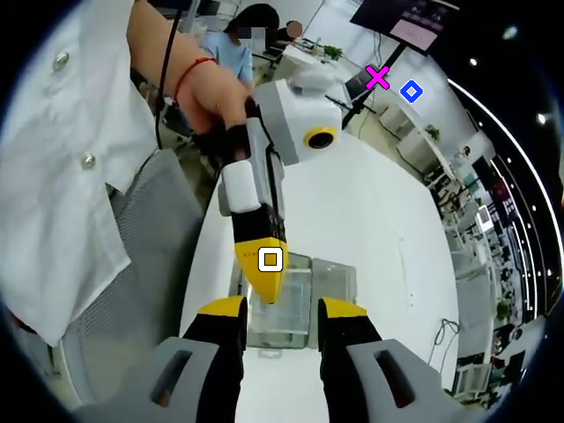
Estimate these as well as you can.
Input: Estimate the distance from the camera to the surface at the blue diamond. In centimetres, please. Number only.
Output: 314.0
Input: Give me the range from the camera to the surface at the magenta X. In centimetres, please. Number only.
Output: 57.3
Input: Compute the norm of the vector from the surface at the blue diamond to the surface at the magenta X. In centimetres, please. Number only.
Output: 468.1
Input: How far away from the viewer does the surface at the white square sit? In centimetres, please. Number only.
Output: 11.6
